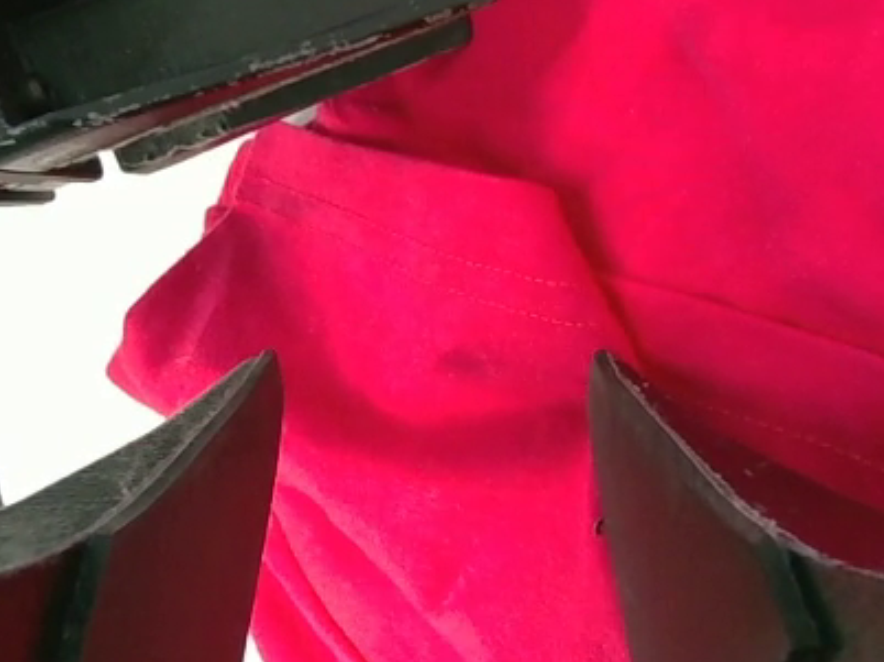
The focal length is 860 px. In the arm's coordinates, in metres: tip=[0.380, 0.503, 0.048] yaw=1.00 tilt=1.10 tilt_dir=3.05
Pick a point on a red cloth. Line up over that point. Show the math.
Red cloth: at (772, 141)
Spot straight below the gripper: (480, 374)
Error right in the picture ≈ 0.053 m
Error up in the picture ≈ 0.038 m
Picture right, in the arm's axes = (cos(yaw), sin(yaw)) = (cos(1.00), sin(1.00)) = (0.540, 0.841)
Picture up, in the arm's axes = (-sin(yaw), cos(yaw)) = (-0.841, 0.540)
Move = error right × picture right + error up × picture up = 0.053 × (0.540, 0.841) + 0.038 × (-0.841, 0.540) = (-0.003, 0.065) m
Target = tip + move = (0.380, 0.503) + (-0.003, 0.065) = (0.377, 0.568) m
Length of the move = √((-0.003)² + 0.065²) = 0.065 m
Lined up before moving (within 0.02 m)? 0.065 ≥ 0.02, so no
